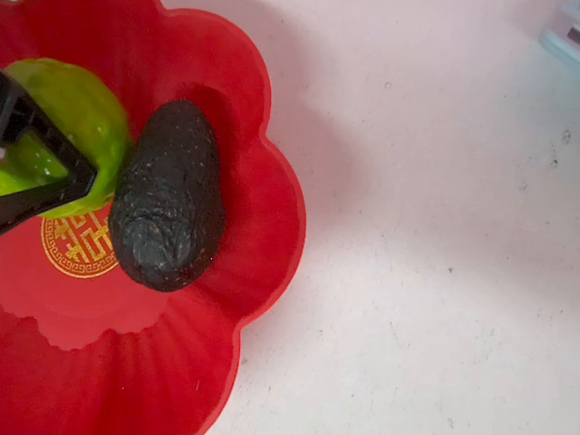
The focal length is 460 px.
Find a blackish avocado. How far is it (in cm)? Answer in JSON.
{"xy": [168, 210], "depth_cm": 22.1}
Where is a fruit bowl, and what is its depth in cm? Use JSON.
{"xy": [27, 358], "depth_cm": 25.7}
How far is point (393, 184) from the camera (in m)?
0.27
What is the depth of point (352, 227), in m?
0.26
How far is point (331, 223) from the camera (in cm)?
26.5
